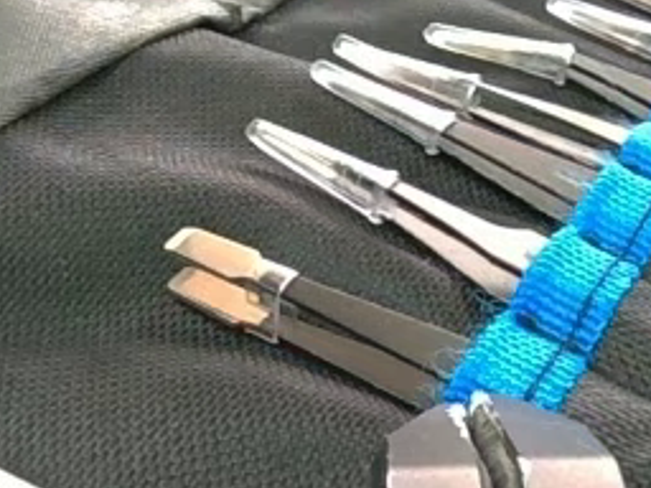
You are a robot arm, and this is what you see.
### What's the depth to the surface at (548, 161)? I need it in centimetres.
15.8

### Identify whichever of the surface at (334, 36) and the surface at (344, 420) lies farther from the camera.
surface at (334, 36)

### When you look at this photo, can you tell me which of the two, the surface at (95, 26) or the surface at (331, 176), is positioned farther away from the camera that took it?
surface at (95, 26)

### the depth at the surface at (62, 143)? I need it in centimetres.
16.1

